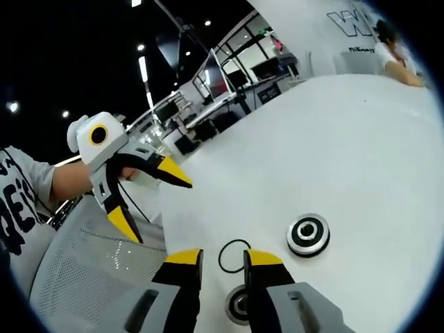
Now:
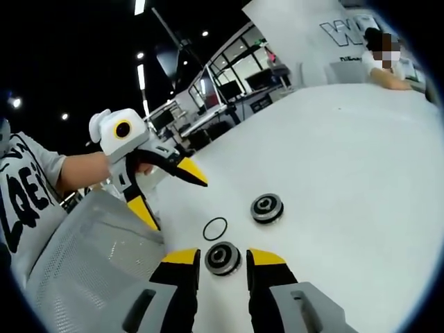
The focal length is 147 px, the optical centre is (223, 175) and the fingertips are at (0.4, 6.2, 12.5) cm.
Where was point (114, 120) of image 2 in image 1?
[89, 126]
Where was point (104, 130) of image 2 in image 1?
[80, 137]
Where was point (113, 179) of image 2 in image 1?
[94, 189]
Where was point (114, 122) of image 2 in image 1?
[89, 128]
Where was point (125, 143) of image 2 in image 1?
[103, 149]
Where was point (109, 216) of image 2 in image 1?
[101, 226]
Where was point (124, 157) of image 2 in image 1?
[104, 163]
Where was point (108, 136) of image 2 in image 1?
[85, 143]
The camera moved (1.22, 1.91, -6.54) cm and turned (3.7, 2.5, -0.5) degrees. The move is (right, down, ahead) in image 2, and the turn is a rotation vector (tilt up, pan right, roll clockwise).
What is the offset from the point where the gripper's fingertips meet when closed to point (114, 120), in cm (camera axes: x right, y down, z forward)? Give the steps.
In image 1: (89, 126)
Lens distortion: too large to triangulate
Estimated depth ≈ 14.5 cm
Right of the camera ≈ -14.6 cm
Down from the camera ≈ -7.4 cm
From the fingertips = (right, down, depth) - fingertips = (-14.6, -7.4, 14.5) - (0.4, 6.2, 12.5) = (-15.0, -13.6, 2.0) cm
Between the fingers? no
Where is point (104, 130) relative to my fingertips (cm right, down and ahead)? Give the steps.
In image 1: (80, 137)
Lens distortion: too large to triangulate
Estimated depth ≈ 13.8 cm
Right of the camera ≈ -15.6 cm
Down from the camera ≈ -6.0 cm
From the fingertips = (right, down, depth) - fingertips = (-15.6, -6.0, 13.8) - (0.4, 6.2, 12.5) = (-16.0, -12.2, 1.3) cm
Between the fingers? no
